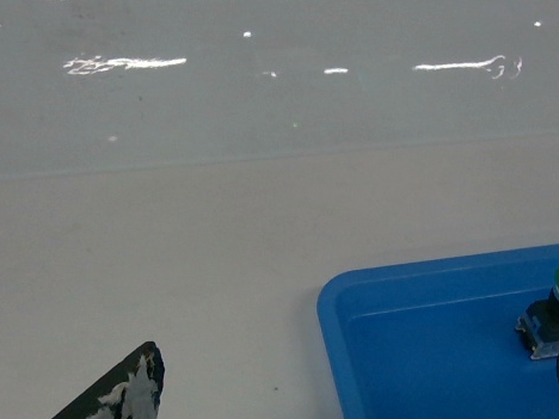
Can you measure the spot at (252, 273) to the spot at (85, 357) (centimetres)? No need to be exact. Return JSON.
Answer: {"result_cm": 14}
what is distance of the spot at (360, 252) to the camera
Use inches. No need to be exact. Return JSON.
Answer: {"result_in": 17}
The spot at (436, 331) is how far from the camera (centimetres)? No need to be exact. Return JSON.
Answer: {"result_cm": 36}
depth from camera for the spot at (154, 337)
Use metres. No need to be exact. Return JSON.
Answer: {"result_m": 0.37}
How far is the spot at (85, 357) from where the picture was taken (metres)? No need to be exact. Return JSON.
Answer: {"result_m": 0.35}
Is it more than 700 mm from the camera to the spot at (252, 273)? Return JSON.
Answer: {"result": false}
